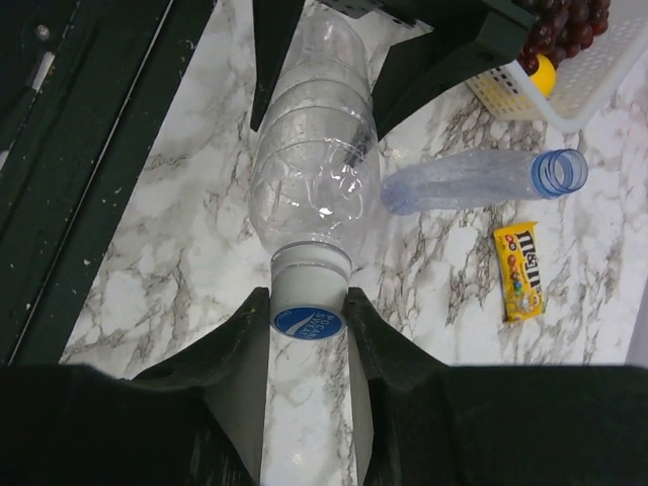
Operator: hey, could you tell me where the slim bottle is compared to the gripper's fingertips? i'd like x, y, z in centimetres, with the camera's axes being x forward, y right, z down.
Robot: (17.0, 12.7, -7.1)
